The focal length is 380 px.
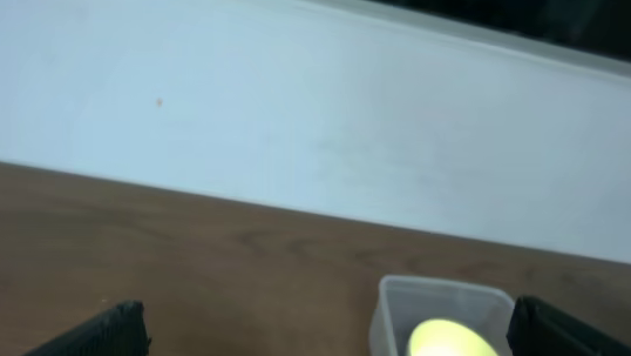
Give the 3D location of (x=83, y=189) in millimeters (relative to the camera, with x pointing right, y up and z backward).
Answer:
(-393, -20, -647)

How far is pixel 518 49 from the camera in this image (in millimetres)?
567

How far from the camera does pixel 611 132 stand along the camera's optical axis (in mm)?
635

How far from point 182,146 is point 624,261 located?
93.0 centimetres

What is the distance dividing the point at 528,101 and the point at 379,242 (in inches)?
13.43

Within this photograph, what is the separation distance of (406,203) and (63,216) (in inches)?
22.49

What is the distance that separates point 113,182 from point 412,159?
0.530 meters

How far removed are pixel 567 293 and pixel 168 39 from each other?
801mm

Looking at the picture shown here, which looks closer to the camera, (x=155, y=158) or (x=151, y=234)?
(x=151, y=234)

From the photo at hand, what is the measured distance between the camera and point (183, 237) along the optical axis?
1.972ft

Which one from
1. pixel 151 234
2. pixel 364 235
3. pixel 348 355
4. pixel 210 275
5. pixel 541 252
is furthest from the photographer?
pixel 541 252

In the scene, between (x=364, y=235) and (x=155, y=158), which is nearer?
(x=155, y=158)

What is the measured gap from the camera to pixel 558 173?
676 mm

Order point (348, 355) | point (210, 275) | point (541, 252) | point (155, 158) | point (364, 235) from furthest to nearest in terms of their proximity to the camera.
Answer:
point (541, 252) > point (364, 235) > point (155, 158) > point (210, 275) > point (348, 355)

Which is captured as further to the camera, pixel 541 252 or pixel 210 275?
pixel 541 252

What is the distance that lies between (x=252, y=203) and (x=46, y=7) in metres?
0.423

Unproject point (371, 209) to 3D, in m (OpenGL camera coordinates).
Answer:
(0.105, -0.060, -0.717)

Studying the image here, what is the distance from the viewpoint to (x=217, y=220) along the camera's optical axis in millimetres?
653

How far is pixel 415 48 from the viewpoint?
22.15 inches

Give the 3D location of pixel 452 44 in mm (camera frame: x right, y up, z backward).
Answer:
(201, 197, -559)

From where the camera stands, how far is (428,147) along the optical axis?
2.126ft

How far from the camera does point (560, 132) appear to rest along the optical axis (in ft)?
2.082

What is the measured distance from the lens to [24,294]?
465 millimetres
